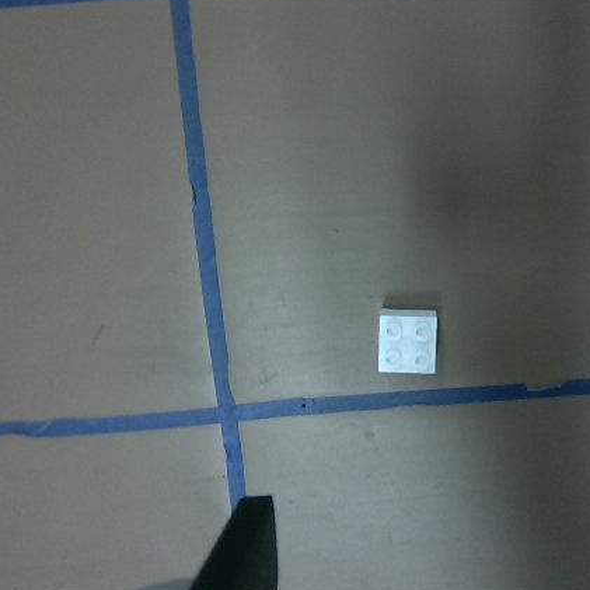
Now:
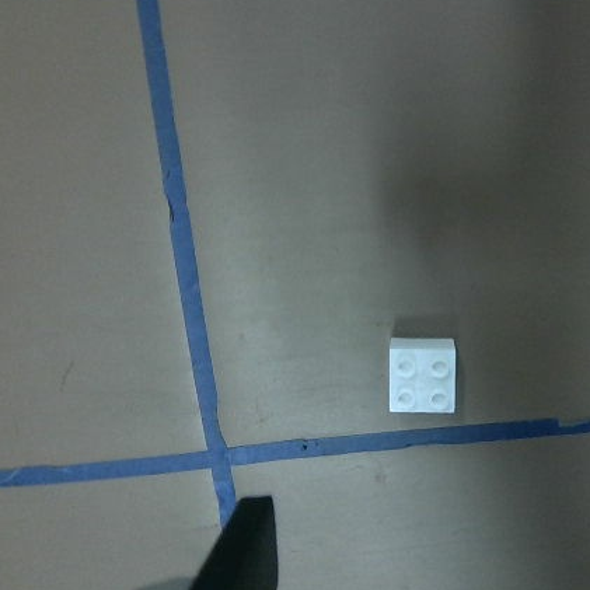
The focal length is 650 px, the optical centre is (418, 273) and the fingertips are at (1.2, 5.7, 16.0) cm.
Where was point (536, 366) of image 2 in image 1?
[508, 336]
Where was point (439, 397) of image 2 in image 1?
[422, 359]
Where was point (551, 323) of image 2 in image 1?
[522, 298]
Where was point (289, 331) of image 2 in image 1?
[293, 301]
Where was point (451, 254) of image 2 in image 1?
[436, 236]
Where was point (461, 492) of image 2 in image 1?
[441, 449]
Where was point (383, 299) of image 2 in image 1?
[376, 274]
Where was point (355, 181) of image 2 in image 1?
[355, 172]
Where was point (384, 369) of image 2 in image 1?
[375, 335]
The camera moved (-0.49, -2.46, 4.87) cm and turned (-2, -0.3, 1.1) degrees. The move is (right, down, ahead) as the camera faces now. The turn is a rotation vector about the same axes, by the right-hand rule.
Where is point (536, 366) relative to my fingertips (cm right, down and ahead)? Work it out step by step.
Match in image 1: (508, 336)
Lens distortion: small
Corrected for the turn = (508, 336) rotated by (2, 0.3, -1.1) degrees = (512, 311)
Disparity in y = 311 - 366 = -55 px
Pixels from centre = 311 - 273 = 38 px
Depth = (focal length * move down - pixels from centre * move ahead) / disparity = (650 * (-2.46) - 38 * 4.87) / (-55) = (-1599 - 185.06) / (-55) = -1784.06 / (-55) = 32.4 cm
Right of the camera = (x - centre x) * depth / focal length = (536 - 418) * 32.4 / 650 = 5.9 cm
Down from the camera = (y - centre y) * depth / focal length = (366 - 273) * 32.4 / 650 = 4.6 cm
From the fingertips = (right, down, depth) - fingertips = (5.9, 4.6, 32.4) - (1.2, 5.7, 16.0) = (4.7, -1.1, 16.4) cm
Between the fingers? no
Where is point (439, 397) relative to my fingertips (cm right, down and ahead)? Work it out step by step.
Match in image 1: (422, 359)
Lens distortion: small
Corrected for the turn = (422, 359) rotated by (2, 0.3, -1.1) degrees = (427, 336)
Disparity in y = 336 - 397 = -61 px
Pixels from centre = 336 - 273 = 63 px
Depth = (focal length * move down - pixels from centre * move ahead) / disparity = (650 * (-2.46) - 63 * 4.87) / (-61) = (-1599 - 306.81) / (-61) = -1905.81 / (-61) = 31.2 cm
Right of the camera = (x - centre x) * depth / focal length = (439 - 418) * 31.2 / 650 = 1.0 cm
Down from the camera = (y - centre y) * depth / focal length = (397 - 273) * 31.2 / 650 = 6.0 cm
From the fingertips = (right, down, depth) - fingertips = (1.0, 6.0, 31.2) - (1.2, 5.7, 16.0) = (-0.2, 0.3, 15.2) cm
Between the fingers? no
